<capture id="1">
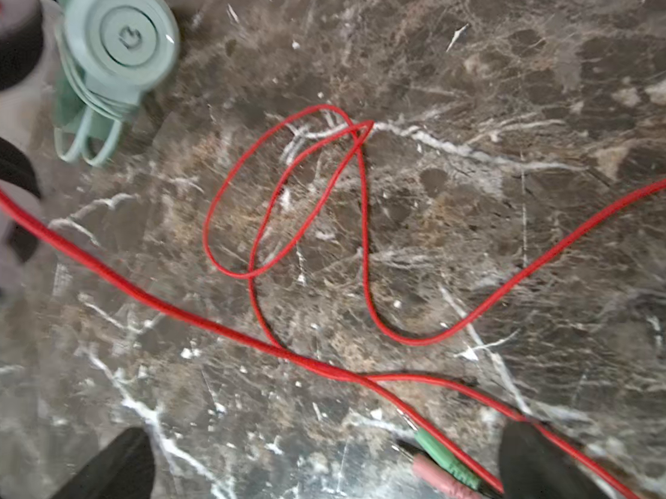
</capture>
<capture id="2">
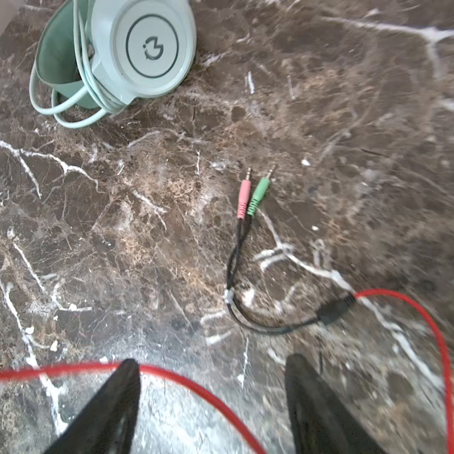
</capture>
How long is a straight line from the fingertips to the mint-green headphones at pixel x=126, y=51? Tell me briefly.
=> Around 25.6 centimeters, I'd say.
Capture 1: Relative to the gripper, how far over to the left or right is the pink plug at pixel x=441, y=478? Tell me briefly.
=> Estimate: 5.7 centimeters right.
